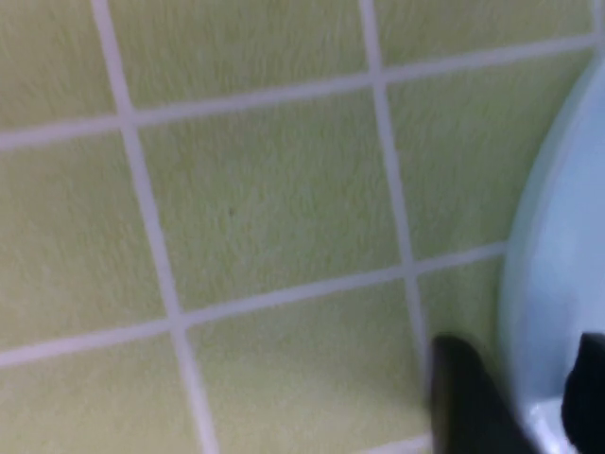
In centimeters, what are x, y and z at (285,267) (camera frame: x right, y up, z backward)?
(-0.3, -0.7, -12.3)

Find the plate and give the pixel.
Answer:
[567, 236]

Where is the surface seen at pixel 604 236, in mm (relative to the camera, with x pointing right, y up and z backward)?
(70, -1, -131)

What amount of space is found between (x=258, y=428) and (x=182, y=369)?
0.073 feet

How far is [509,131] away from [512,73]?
0.013 m

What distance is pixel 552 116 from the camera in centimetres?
13.2

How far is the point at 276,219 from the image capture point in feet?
0.400

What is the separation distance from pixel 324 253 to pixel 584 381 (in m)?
0.056

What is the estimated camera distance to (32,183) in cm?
11.3

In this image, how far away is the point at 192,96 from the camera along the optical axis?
115 millimetres

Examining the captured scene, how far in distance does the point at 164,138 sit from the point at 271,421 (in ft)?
0.216

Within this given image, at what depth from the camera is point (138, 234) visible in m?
0.117

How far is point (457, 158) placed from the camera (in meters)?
0.127

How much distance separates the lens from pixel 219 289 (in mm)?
121

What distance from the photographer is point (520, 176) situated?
13.4 cm
